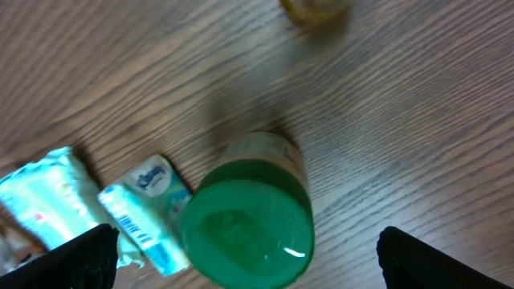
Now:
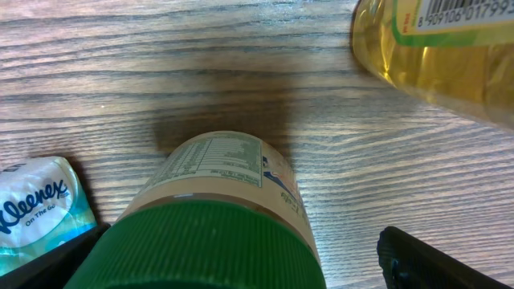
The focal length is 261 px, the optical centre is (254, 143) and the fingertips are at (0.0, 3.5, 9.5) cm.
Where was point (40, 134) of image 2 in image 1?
[141, 147]
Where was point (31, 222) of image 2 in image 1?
[154, 185]
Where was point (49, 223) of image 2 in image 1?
[163, 186]
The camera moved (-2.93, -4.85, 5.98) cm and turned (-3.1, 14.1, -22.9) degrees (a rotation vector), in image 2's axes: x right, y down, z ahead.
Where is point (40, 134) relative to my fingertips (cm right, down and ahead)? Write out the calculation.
Match in image 1: (141, 147)
Lens distortion: small
Without the rotation = (141, 147) rotated by (3.1, -14.1, 22.9) degrees = (67, 67)
Parallax in y = 67 - 134 = -67 px
Pixels from centre = 67 - 143 = -76 px
Depth = (focal length · move down - pixels from centre · move ahead) / parallax = (261 · (-4.85) - (-76) · 5.98) / (-67) = (-1265.85 - (-454.48)) / (-67) = -811.37 / (-67) = 12.1 cm
Right of the camera = (x - centre x) · depth / focal length = (40 - 254) · 12.1 / 261 = -9.9 cm
Down from the camera = (y - centre y) · depth / focal length = (134 - 143) · 12.1 / 261 = -0.4 cm
Offset = (right, down, depth) - fingertips = (-9.9, -0.4, 12.1) - (0.0, 3.5, 9.5) = (-9.9, -3.9, 2.6) cm
Would the fingertips close on that exact spot? no
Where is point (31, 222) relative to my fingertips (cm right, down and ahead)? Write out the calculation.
Match in image 1: (154, 185)
Lens distortion: small
Without the rotation = (154, 185) rotated by (3.1, -14.1, 22.9) degrees = (66, 114)
Parallax in y = 114 - 222 = -108 px
Pixels from centre = 114 - 143 = -29 px
Depth = (focal length · move down - pixels from centre · move ahead) / parallax = (261 · (-4.85) - (-29) · 5.98) / (-108) = (-1265.85 - (-173.42)) / (-108) = -1092.43 / (-108) = 10.1 cm
Right of the camera = (x - centre x) · depth / focal length = (31 - 254) · 10.1 / 261 = -8.6 cm
Down from the camera = (y - centre y) · depth / focal length = (222 - 143) · 10.1 / 261 = 3.1 cm
Offset = (right, down, depth) - fingertips = (-8.6, 3.1, 10.1) - (0.0, 3.5, 9.5) = (-8.6, -0.4, 0.6) cm
Would the fingertips close on that exact spot? no
